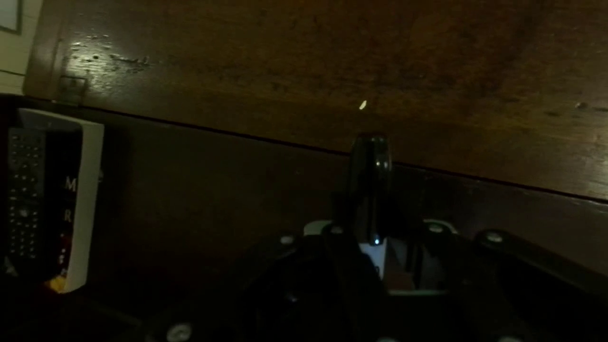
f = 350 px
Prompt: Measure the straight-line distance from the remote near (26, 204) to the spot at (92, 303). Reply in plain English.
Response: I get 13.5 centimeters.

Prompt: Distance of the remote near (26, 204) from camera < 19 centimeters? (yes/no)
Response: no

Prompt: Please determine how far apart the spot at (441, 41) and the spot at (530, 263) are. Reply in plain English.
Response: The distance is about 22.7 centimeters.

